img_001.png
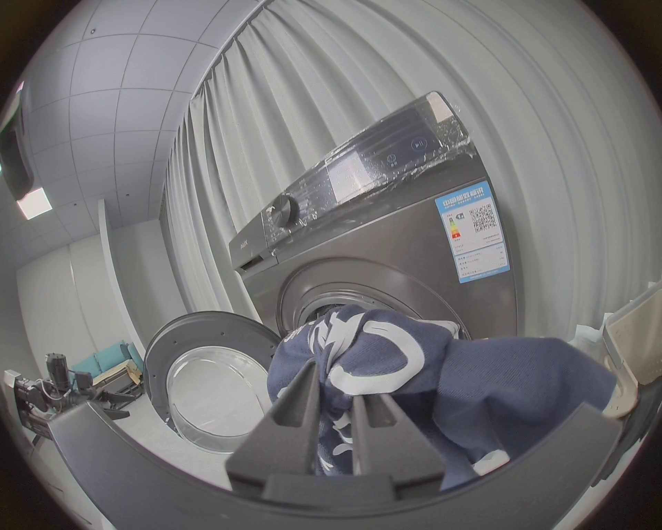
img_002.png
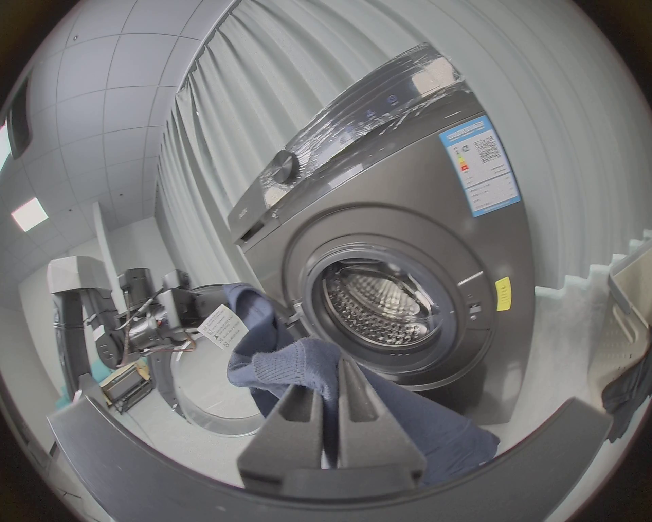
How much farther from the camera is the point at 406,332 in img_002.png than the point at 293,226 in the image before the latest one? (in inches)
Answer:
10.3 inches
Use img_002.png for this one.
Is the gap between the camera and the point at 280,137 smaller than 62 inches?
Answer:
yes
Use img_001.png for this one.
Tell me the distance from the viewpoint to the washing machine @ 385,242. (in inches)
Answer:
9.7 inches
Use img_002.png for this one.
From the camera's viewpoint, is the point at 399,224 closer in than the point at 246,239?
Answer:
yes
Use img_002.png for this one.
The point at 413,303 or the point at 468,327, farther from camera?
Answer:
the point at 413,303
